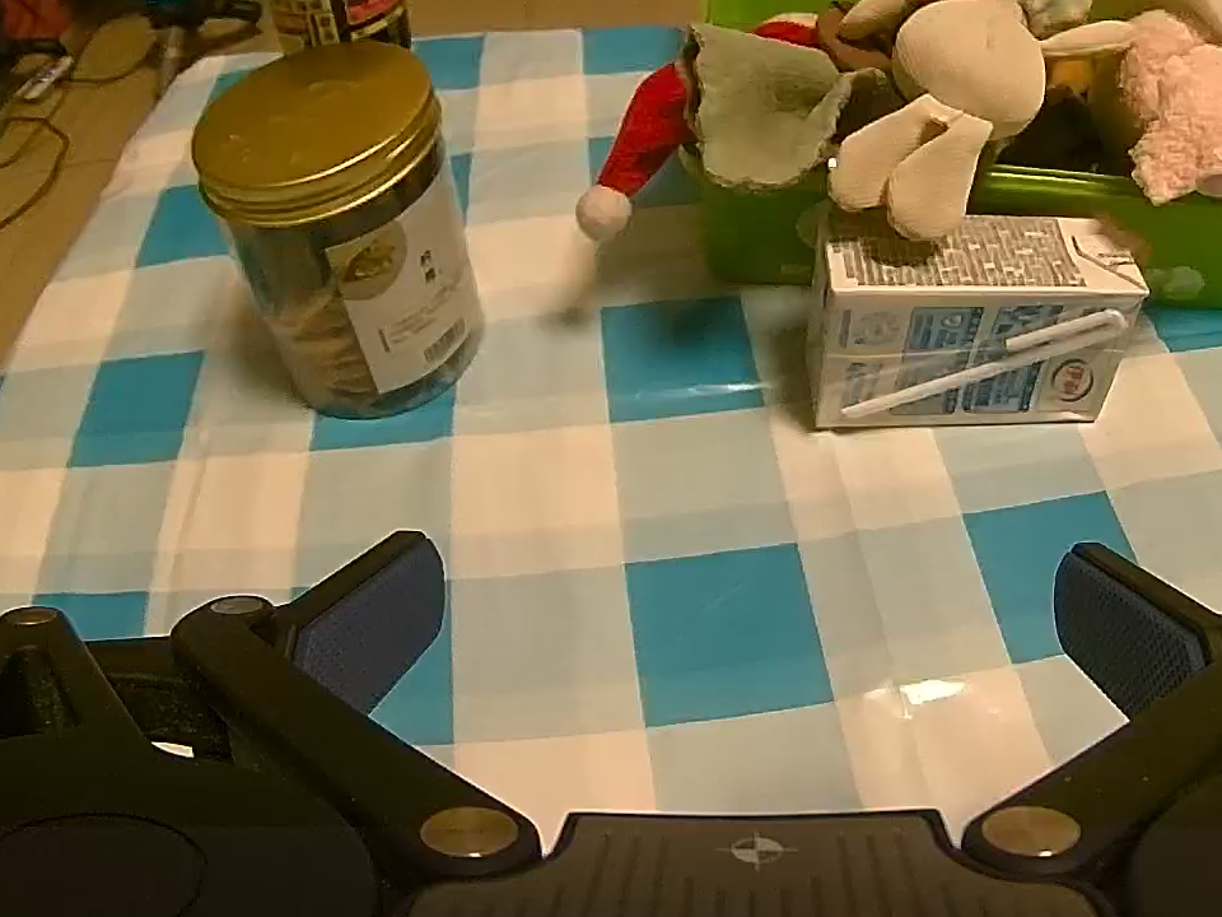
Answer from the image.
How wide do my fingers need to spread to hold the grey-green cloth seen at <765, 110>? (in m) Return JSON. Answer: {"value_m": 0.043}
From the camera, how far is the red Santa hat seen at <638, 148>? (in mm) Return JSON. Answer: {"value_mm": 312}
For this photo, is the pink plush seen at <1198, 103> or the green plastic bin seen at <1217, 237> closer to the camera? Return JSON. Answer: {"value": "pink plush"}
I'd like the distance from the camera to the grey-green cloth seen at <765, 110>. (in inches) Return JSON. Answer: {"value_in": 11.6}
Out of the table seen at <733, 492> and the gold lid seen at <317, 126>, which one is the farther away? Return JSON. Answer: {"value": "table"}
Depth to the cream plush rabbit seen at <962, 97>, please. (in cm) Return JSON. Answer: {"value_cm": 28.1}
